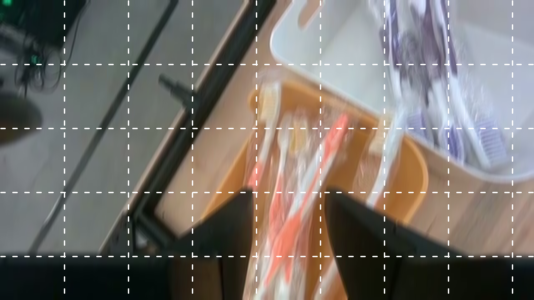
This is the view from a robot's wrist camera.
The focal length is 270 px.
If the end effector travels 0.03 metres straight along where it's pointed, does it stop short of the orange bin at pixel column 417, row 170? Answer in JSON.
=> {"result": true}
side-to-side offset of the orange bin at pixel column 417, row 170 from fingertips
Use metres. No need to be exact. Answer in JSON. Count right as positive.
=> {"right_m": 0.08}
